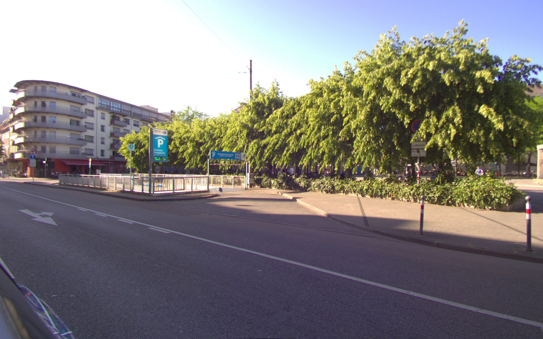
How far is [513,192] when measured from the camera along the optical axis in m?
10.2

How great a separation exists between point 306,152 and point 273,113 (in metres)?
4.40

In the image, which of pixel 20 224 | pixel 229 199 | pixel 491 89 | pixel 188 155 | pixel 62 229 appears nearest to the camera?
pixel 62 229

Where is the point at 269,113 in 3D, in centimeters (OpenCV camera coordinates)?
(18, -427, 2250)

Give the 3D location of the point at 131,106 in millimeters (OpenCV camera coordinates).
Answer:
(-35213, -15620, 72960)

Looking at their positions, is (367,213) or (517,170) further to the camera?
(517,170)

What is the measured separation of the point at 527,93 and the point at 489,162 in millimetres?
2727

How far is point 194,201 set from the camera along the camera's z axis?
1461 cm

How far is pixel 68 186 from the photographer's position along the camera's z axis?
26.5 m

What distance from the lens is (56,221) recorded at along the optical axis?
824 cm

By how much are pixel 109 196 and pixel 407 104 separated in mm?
17782

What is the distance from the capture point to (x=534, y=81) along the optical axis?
10895 millimetres

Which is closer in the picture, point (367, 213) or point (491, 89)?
point (367, 213)

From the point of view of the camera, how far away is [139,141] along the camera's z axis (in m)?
38.1

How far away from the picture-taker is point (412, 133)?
13.4 m

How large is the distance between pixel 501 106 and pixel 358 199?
6.68m

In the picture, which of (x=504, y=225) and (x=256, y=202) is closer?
(x=504, y=225)

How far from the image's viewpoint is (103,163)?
65586 millimetres

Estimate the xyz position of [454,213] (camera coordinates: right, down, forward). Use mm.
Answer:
(6453, 1510, 9722)

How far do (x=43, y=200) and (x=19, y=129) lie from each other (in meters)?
55.7

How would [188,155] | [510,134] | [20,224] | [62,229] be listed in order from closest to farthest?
[62,229] < [20,224] < [510,134] < [188,155]

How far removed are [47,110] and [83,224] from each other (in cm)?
5999

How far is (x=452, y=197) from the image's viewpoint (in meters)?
11.7
